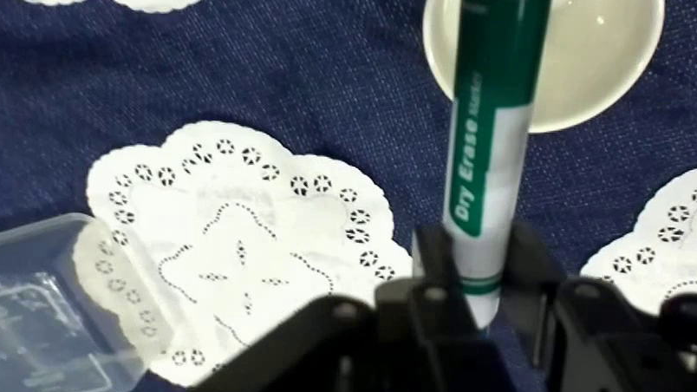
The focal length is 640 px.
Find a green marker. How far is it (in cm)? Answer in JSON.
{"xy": [498, 134], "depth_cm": 14.2}
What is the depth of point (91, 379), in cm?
47.6
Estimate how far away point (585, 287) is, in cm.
13.0
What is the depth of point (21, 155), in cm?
42.9
